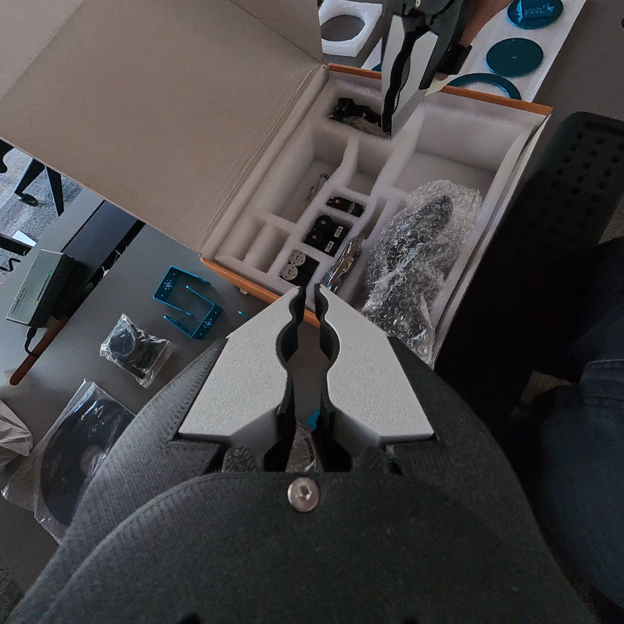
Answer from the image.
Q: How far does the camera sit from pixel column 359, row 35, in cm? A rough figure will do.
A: 47
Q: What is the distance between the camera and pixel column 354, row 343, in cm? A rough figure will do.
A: 9
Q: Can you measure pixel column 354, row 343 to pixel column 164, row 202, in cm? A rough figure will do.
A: 33
